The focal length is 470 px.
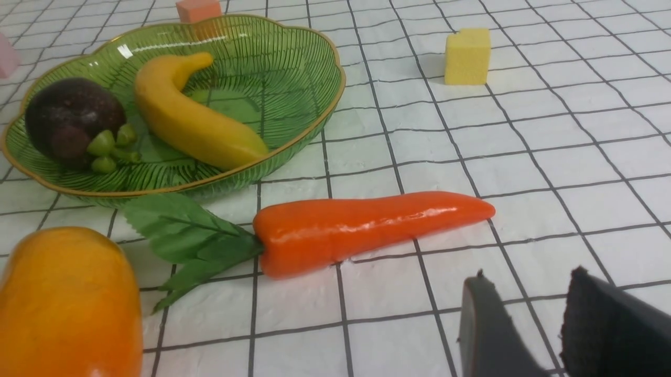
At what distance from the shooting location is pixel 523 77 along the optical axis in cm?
42.9

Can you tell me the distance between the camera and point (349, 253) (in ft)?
0.902

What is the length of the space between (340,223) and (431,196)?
0.205 feet

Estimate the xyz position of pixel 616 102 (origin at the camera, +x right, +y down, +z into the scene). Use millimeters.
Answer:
(220, -77, 389)

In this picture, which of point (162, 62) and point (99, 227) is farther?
point (162, 62)

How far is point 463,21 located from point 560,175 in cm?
26.0

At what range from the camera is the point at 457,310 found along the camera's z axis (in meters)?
0.258

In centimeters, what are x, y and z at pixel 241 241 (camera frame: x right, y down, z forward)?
(-5.8, 2.4, 26.4)

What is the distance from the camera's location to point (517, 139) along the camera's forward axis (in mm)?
361

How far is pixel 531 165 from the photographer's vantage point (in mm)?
338

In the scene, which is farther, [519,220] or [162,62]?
[162,62]

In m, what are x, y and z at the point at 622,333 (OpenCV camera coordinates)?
(0.050, 0.024, 0.086)

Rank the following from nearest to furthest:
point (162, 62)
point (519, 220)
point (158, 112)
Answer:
point (519, 220)
point (158, 112)
point (162, 62)

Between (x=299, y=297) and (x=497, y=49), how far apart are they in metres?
0.334

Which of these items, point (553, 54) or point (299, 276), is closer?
point (299, 276)

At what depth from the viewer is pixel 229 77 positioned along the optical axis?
1.498 feet

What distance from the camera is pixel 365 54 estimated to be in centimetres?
48.1

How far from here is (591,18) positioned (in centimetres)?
50.7

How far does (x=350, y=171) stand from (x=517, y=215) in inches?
4.65

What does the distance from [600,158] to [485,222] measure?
108 mm

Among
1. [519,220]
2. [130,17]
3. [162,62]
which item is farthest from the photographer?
[130,17]

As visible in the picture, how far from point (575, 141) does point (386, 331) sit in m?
0.215

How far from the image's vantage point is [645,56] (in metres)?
0.442
